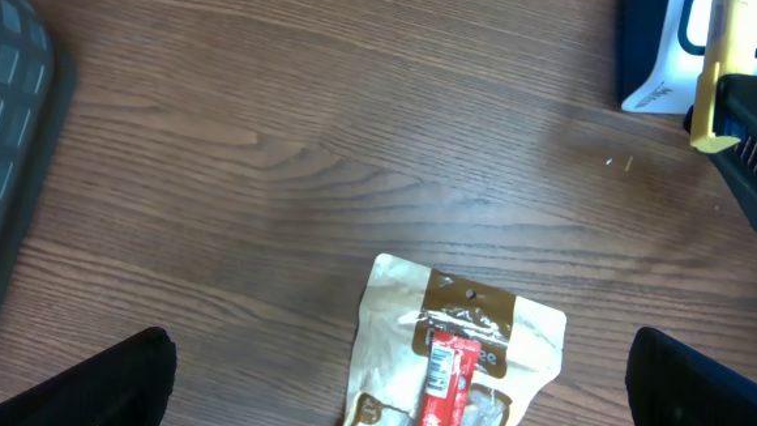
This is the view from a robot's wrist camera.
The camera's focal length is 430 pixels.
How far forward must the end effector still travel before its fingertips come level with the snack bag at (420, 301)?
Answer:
Roughly 18.2 centimetres
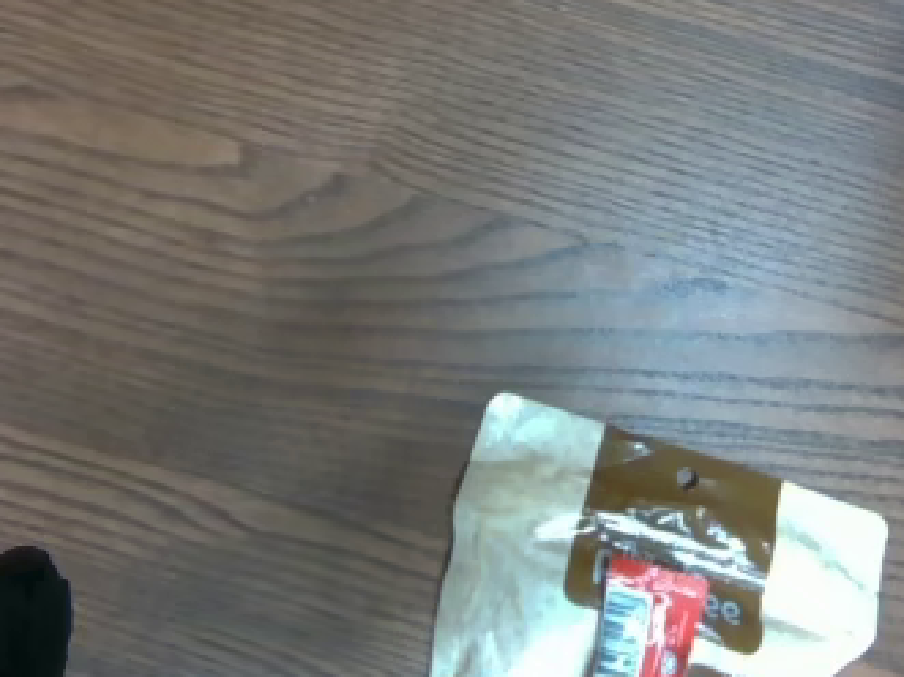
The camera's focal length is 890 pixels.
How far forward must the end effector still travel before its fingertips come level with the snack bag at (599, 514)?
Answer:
Roughly 17.5 centimetres
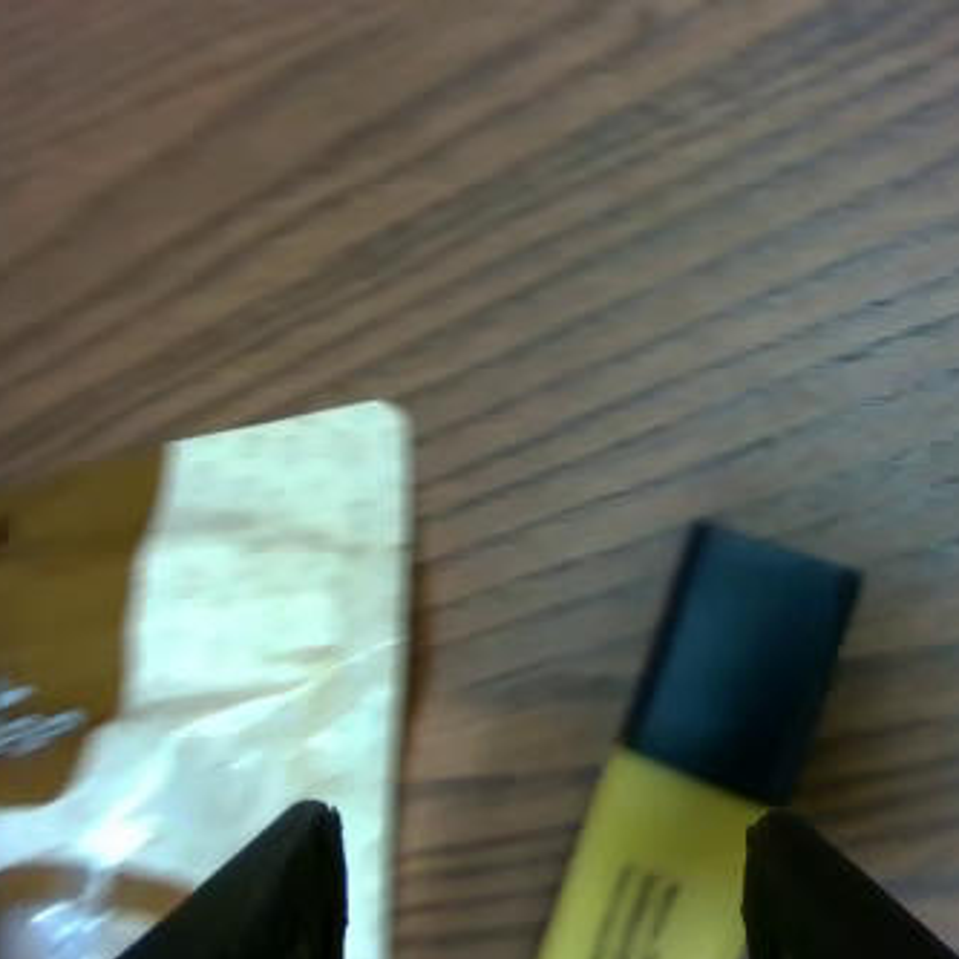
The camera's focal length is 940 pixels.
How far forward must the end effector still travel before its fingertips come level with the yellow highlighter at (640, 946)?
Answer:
Roughly 1.7 centimetres
